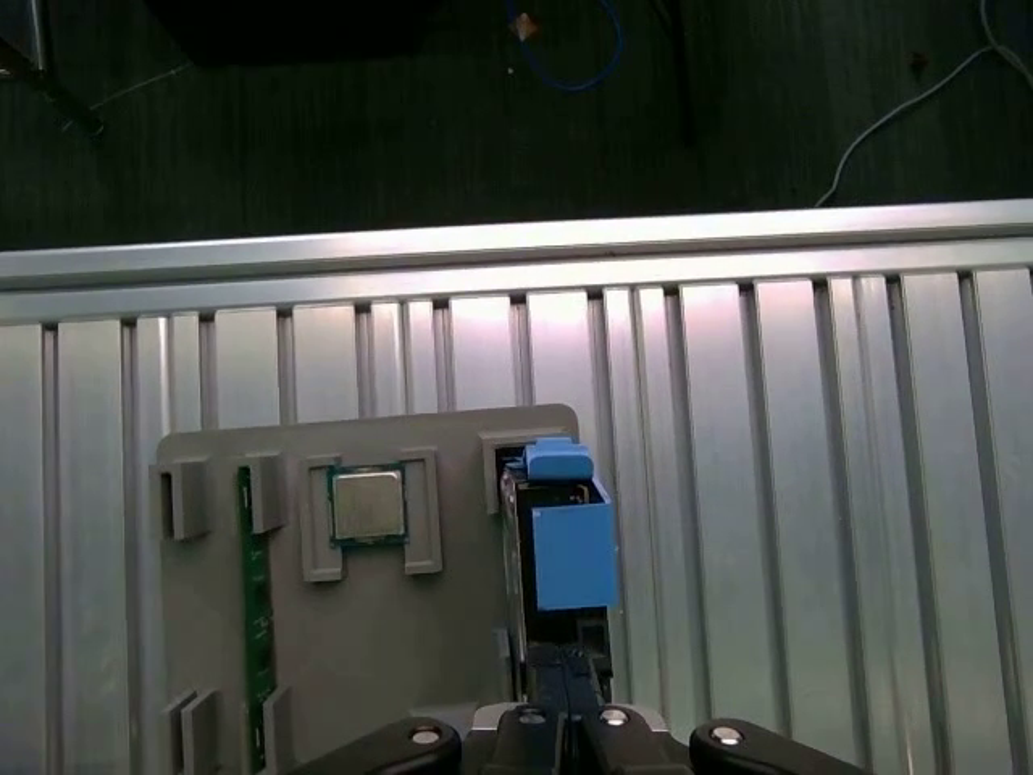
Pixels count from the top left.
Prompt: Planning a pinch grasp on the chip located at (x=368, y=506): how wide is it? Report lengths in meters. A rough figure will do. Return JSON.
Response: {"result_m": 0.03}

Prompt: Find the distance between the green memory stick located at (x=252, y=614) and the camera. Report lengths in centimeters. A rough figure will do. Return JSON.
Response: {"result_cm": 28}

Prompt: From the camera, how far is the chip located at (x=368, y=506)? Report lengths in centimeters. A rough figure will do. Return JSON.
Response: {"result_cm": 30}

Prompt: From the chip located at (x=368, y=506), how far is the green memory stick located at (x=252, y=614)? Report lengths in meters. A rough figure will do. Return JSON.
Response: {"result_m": 0.07}

